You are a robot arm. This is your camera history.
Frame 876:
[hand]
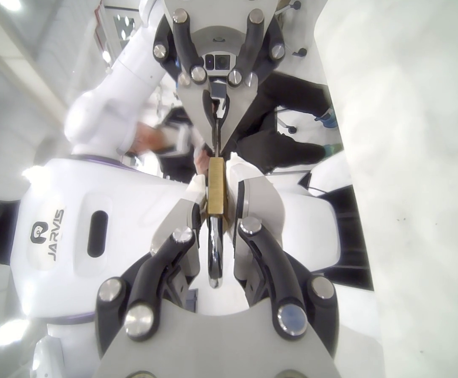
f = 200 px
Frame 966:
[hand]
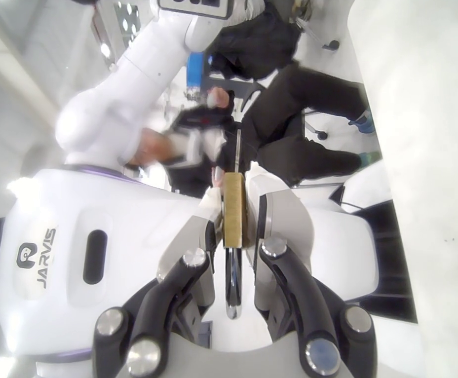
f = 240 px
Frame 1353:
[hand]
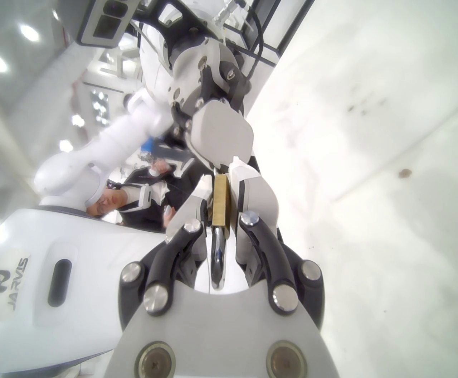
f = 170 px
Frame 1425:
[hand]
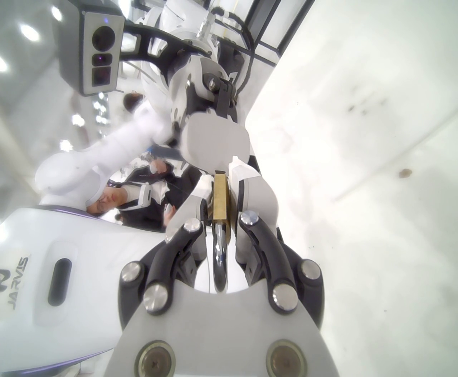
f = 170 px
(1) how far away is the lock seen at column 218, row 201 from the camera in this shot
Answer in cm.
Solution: 10.0 centimetres
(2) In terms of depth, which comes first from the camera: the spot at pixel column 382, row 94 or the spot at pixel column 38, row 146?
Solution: The spot at pixel column 382, row 94
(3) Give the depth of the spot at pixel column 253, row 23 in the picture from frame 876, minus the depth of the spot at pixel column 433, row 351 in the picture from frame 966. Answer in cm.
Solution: -12.4 centimetres
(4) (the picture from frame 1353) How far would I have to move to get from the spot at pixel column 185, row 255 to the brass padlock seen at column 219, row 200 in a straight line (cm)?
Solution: 3.6 centimetres
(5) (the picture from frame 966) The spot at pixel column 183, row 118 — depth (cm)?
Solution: 132.9 centimetres
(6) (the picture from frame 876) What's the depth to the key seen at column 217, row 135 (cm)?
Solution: 14.3 centimetres
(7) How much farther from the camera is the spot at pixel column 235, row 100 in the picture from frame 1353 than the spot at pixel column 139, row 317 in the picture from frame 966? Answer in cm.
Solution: 6.8 centimetres
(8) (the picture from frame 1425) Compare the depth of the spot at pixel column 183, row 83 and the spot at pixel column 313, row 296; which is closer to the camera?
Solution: The spot at pixel column 313, row 296
